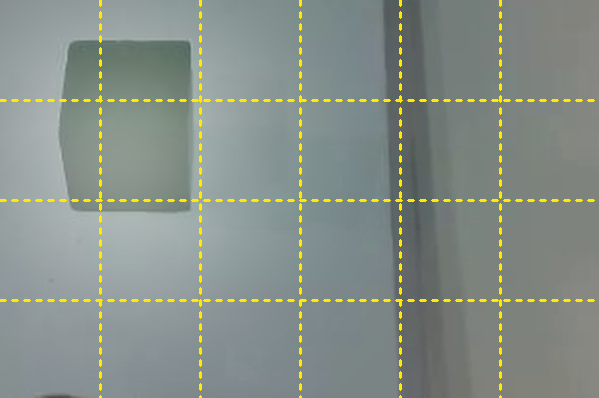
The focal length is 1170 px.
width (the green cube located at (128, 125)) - 4.8 centimetres
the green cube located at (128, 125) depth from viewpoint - 42.8 centimetres
